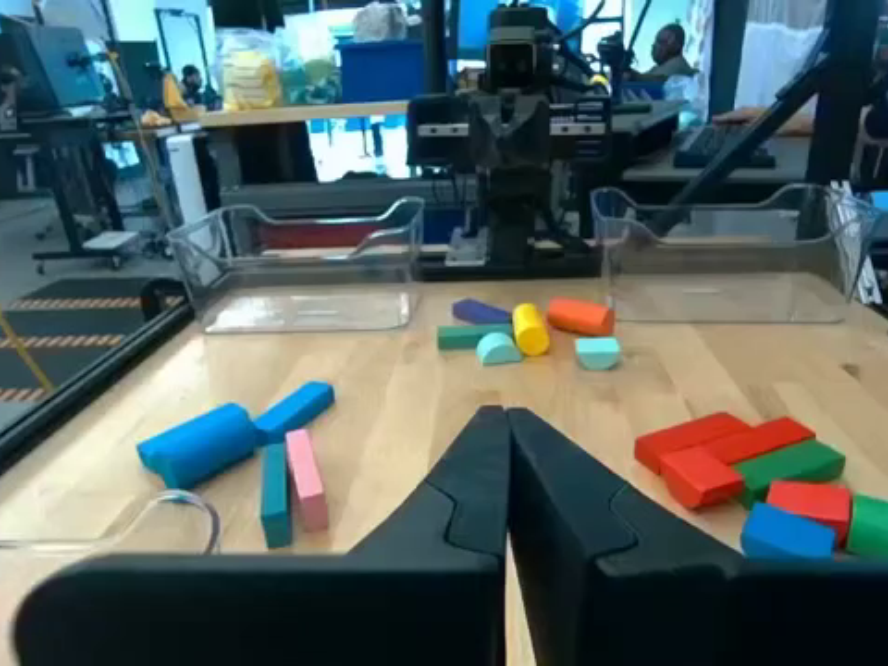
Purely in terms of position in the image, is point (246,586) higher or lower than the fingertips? In the image, point (246,586) appears lower than the fingertips.
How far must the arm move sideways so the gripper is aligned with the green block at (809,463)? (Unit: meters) 0.198 m right.
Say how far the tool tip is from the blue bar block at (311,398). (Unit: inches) Around 14.2 in to the blue bar block at (311,398).
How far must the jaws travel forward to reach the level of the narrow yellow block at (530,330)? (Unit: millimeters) Around 391 mm forward.
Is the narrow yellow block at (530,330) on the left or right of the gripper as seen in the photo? Pretty sure it's right.
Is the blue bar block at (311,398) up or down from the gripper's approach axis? In the gripper's frame, pointing straight at the blue bar block at (311,398) requires the gripper to move down.
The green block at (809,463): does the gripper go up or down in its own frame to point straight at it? In the gripper's frame, the vertical direction toward the green block at (809,463) is down.
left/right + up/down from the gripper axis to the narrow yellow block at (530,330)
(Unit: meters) The alignment correction needed for the narrow yellow block at (530,330) in the gripper's frame is 0.056 m right and 0.114 m down.
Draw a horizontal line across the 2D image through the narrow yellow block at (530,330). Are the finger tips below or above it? The finger tips appear below the narrow yellow block at (530,330) in the 2D image.
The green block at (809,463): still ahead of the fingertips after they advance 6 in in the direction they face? Yep.
